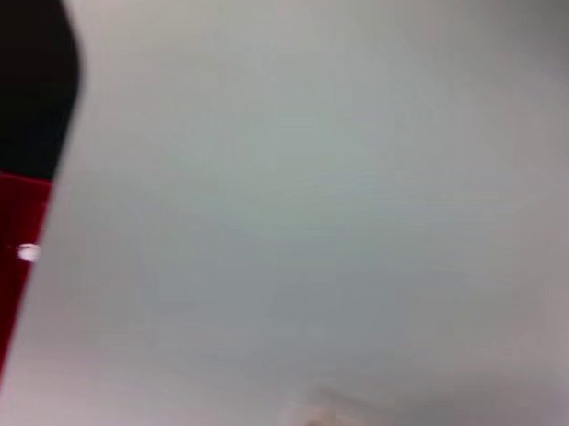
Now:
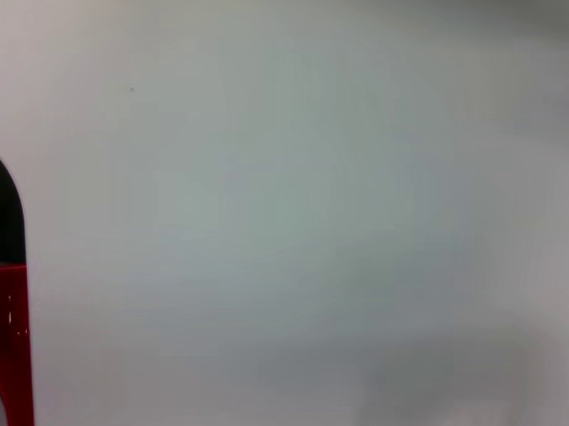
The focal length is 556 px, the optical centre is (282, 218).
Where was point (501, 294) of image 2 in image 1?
[517, 303]
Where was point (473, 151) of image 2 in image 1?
[530, 161]
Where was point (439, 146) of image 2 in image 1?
[498, 147]
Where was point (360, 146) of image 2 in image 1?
[422, 124]
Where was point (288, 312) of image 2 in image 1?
[308, 257]
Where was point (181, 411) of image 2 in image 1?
[180, 318]
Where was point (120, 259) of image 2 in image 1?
[164, 160]
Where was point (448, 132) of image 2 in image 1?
[511, 137]
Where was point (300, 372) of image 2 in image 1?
[303, 316]
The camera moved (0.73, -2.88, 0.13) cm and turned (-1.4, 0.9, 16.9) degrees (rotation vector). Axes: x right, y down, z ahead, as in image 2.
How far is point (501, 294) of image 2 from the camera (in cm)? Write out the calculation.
In image 1: (517, 303)
Lens distortion: small
Without the rotation = (517, 303) rotated by (1.4, -0.9, -16.9) degrees = (519, 219)
Shift in y = 219 - 294 = -75 px
Pixels from centre = 219 - 218 = 1 px
Depth = (focal length × move down - pixels from centre × move ahead) / shift = (556 × (-2.88) - 1 × 0.13) / (-75) = (-1601.28 - 0.13) / (-75) = -1601.41 / (-75) = 21.4 cm
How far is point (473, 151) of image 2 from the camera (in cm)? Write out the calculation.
In image 1: (530, 161)
Lens distortion: small
Without the rotation = (530, 161) rotated by (1.4, -0.9, -16.9) degrees = (492, 80)
Shift in y = 80 - 151 = -71 px
Pixels from centre = 80 - 218 = -138 px
Depth = (focal length × move down - pixels from centre × move ahead) / shift = (556 × (-2.88) - (-138) × 0.13) / (-71) = (-1601.28 - (-17.94)) / (-71) = -1583.34 / (-71) = 22.3 cm
